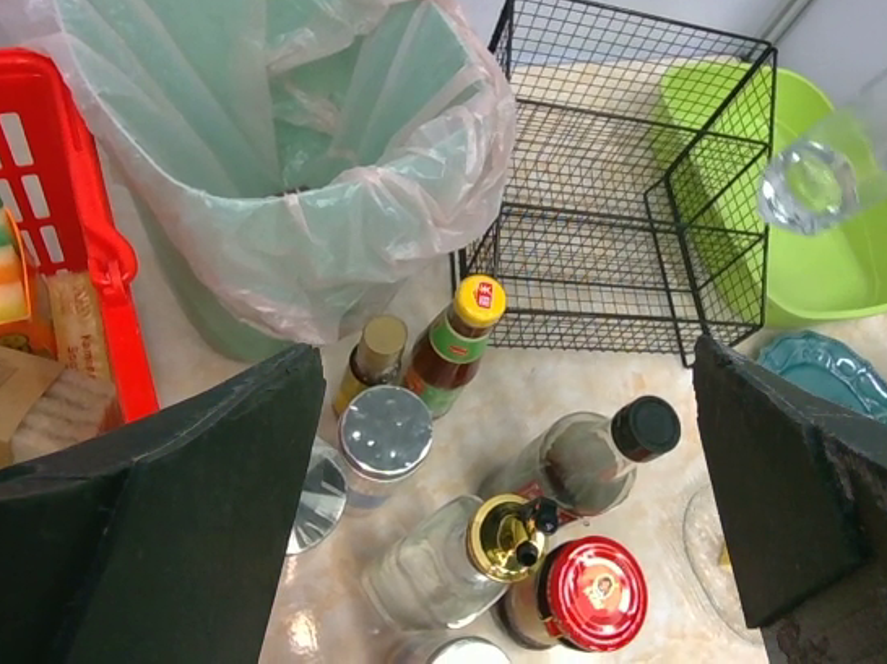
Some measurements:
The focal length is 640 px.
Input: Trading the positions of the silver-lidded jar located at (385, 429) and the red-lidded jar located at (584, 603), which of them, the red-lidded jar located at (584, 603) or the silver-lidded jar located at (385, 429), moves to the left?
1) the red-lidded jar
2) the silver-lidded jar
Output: 1) the red-lidded jar
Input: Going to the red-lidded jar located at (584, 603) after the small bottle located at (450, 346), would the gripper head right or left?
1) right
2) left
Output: 1) right
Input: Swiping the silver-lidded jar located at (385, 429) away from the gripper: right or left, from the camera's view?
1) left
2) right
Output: 1) left
